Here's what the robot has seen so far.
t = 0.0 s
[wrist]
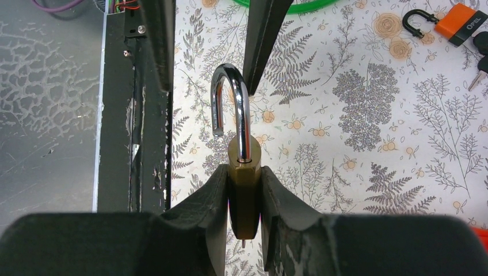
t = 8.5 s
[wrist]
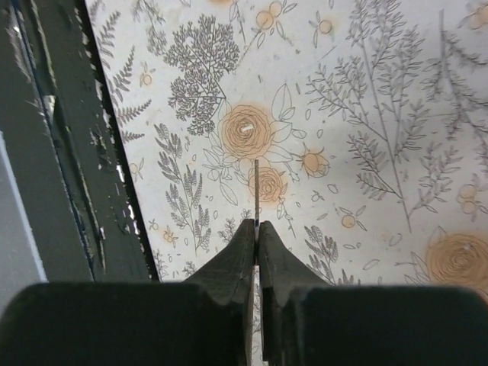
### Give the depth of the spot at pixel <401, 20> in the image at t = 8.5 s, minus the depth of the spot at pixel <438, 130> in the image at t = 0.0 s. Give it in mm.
-136 millimetres.

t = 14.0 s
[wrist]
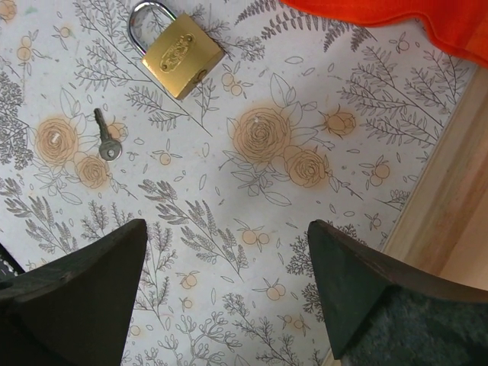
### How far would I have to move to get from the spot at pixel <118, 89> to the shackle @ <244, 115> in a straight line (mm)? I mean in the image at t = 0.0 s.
388 millimetres.

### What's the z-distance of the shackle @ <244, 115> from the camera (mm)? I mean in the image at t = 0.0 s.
109 millimetres.

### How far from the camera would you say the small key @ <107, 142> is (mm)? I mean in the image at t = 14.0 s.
262 millimetres.

